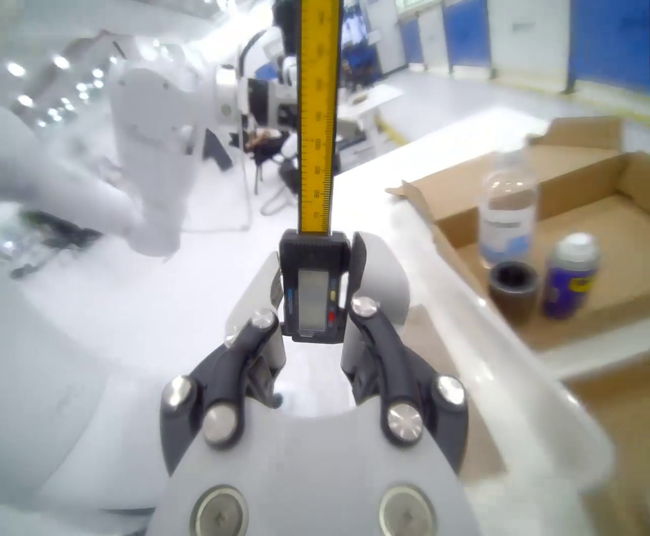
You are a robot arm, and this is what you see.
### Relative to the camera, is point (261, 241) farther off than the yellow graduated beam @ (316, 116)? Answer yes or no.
Yes

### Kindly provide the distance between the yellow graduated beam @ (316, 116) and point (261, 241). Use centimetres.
About 227 cm

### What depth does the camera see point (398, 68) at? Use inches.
About 186 in

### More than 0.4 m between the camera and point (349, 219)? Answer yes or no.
Yes

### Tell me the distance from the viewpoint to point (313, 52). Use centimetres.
About 8 cm

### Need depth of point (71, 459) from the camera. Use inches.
About 10 in

